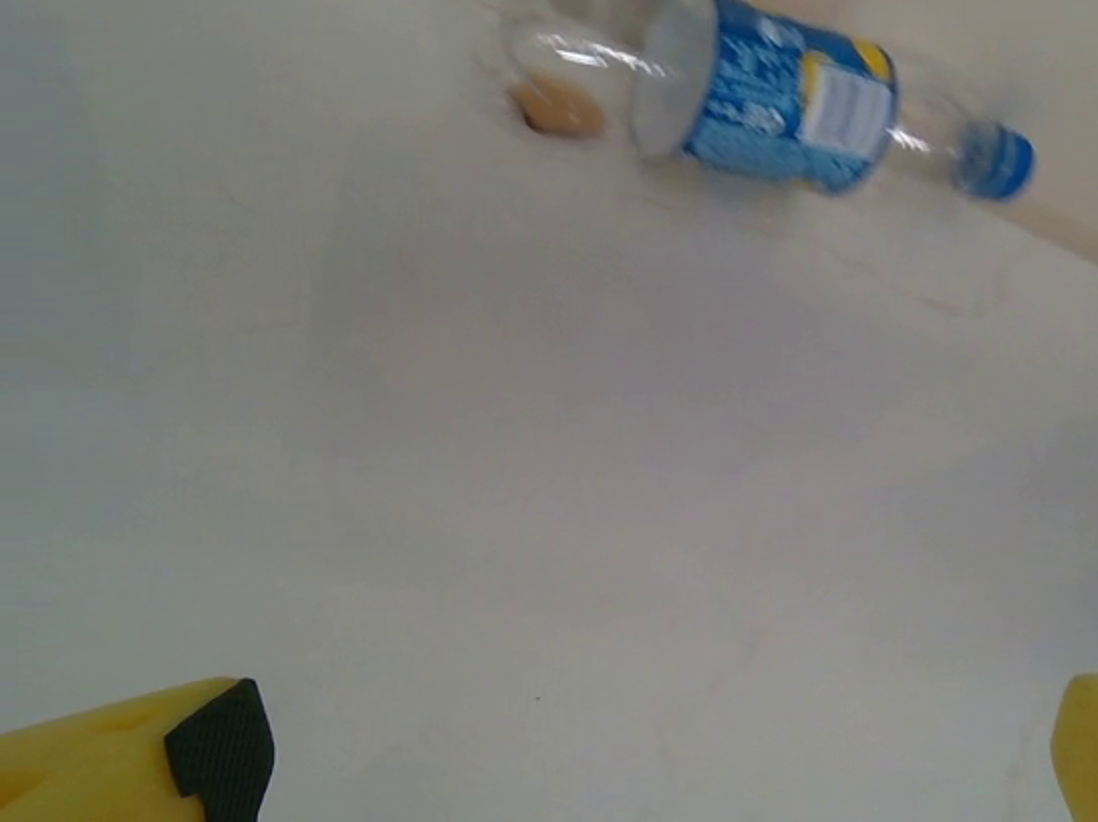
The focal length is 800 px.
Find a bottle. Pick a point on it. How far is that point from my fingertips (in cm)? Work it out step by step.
Where the fingertips would meet: pixel (659, 716), depth: about 9.4 cm
Bottle: pixel (722, 81), depth: about 24.8 cm
Ahead = object depth - fingertip depth = 24.8 - 9.4 = 15.4 cm
Right of the fingertips: about 2.2 cm
Down from the fingertips: about -14.2 cm
Distance = sqrt(ahead^2 + right^2 + down^2) = sqrt(15.4^2 + 2.2^2 + (-14.2)^2) = 21.1 cm
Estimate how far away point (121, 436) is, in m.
0.19
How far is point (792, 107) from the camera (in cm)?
26.1
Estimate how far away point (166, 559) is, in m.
0.19
